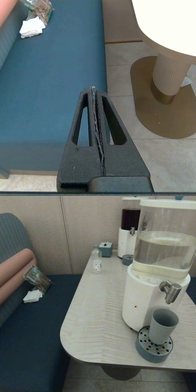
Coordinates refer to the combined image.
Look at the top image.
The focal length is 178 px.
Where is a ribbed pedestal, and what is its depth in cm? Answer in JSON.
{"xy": [169, 78], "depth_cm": 99.7}
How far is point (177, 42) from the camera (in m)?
0.376
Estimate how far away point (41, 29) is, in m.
1.012
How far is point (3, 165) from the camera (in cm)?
79.4
